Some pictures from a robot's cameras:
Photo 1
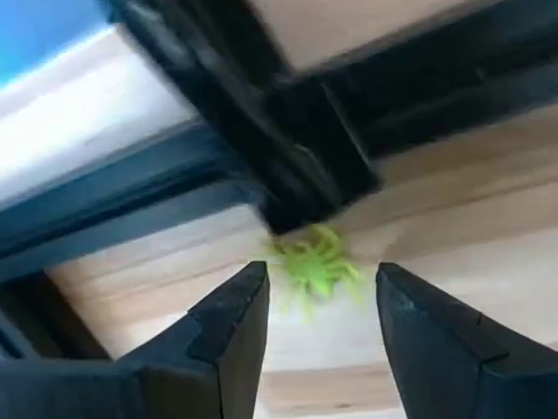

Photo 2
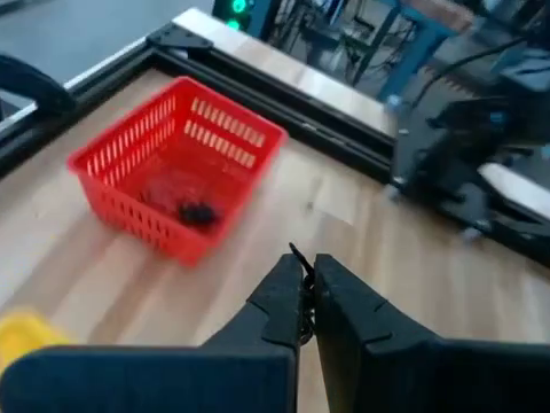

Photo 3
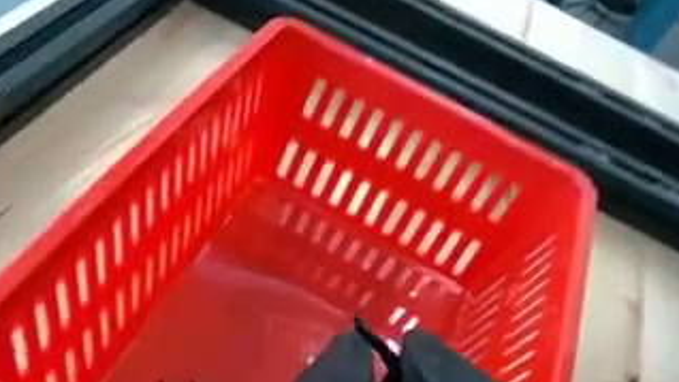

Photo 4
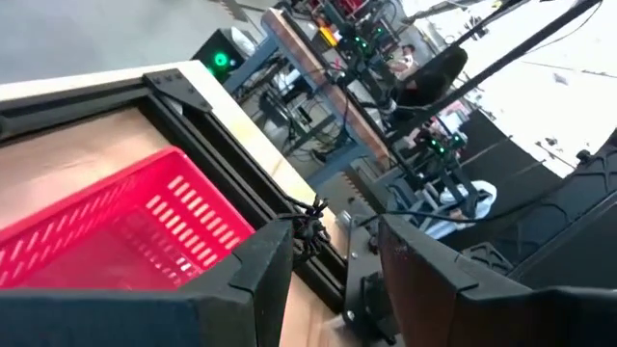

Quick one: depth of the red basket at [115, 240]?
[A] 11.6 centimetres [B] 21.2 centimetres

[B] 21.2 centimetres

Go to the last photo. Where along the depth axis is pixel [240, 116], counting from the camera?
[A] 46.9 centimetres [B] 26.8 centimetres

[A] 46.9 centimetres

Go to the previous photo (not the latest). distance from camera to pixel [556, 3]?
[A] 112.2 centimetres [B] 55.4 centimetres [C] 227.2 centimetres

[C] 227.2 centimetres

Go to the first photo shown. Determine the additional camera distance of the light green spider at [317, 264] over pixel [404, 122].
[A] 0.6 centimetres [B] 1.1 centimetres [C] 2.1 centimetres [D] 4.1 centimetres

[D] 4.1 centimetres

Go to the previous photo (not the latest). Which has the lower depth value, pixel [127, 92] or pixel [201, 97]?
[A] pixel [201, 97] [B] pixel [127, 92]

[A] pixel [201, 97]

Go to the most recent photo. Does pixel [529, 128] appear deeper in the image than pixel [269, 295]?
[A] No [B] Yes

[B] Yes

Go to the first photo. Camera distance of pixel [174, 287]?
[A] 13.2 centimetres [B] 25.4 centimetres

[A] 13.2 centimetres

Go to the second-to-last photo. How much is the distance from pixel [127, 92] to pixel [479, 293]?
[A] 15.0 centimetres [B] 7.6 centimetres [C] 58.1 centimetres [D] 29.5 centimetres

[A] 15.0 centimetres

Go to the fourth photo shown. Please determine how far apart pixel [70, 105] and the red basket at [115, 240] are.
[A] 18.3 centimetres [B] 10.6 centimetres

[B] 10.6 centimetres

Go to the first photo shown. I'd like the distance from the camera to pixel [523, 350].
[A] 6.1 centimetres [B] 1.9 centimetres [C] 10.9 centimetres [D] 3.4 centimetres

[A] 6.1 centimetres

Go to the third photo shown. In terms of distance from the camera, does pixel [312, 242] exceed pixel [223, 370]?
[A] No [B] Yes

[B] Yes

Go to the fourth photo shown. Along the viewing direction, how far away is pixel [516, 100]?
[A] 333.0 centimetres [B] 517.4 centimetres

[A] 333.0 centimetres

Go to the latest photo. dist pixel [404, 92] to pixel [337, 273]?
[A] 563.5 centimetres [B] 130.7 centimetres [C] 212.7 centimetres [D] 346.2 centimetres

[B] 130.7 centimetres

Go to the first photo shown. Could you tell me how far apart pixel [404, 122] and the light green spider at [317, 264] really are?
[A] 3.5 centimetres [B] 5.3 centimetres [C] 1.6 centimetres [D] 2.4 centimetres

[B] 5.3 centimetres

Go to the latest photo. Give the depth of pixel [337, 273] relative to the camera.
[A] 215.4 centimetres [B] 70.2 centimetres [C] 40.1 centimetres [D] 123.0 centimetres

[C] 40.1 centimetres

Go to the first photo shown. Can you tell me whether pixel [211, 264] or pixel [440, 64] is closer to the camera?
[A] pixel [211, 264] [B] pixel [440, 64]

[B] pixel [440, 64]

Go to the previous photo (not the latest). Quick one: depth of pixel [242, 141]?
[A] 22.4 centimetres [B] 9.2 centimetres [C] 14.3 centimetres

[A] 22.4 centimetres

